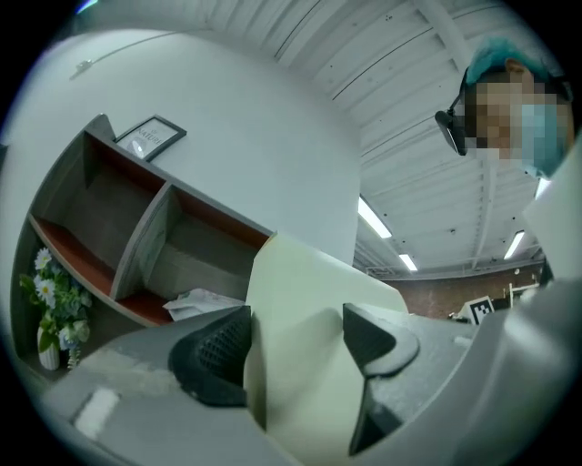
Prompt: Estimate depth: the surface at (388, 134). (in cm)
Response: 113.0 cm

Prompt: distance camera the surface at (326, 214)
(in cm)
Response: 57.3 cm

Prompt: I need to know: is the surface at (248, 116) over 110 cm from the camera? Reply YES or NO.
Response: NO

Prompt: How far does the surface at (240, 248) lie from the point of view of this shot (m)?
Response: 0.345 m

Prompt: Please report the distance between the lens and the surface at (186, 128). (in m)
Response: 0.300 m

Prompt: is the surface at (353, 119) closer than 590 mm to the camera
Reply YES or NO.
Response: NO

